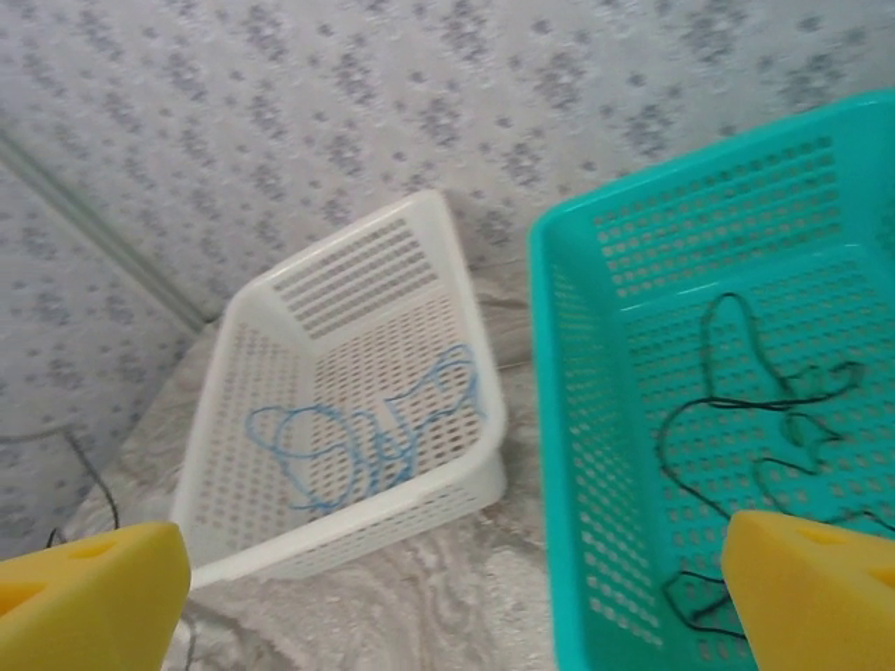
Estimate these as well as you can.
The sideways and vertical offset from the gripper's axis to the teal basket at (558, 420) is 60 millimeters right and 98 millimeters down.
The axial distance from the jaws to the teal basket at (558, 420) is 182 millimeters.
